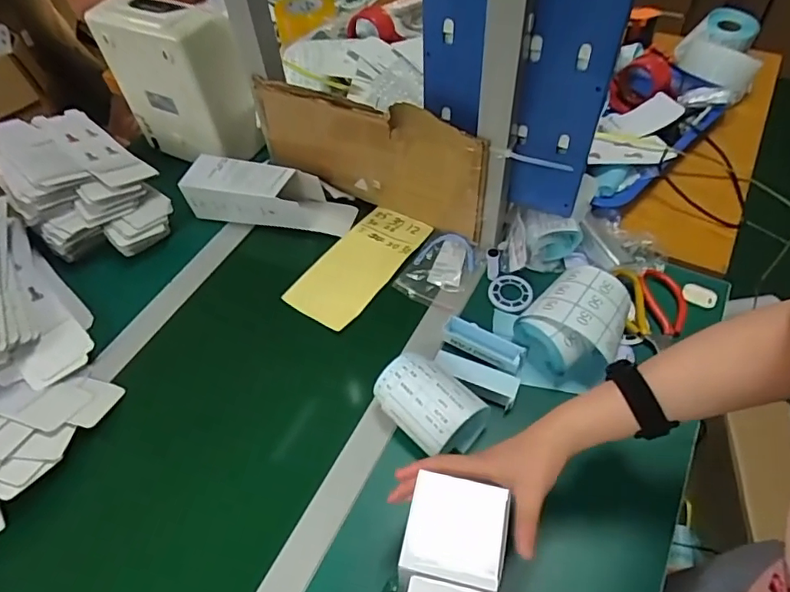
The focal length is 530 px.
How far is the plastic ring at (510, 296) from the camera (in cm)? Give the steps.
Edge pixels: (487, 294), (533, 294)
Actual size ≈ 6.0 cm
Apparent size = 533 - 487 = 46 px
Depth = focal length · actual size / apparent size = 530 · 6.0 / 46 = 69.1 cm
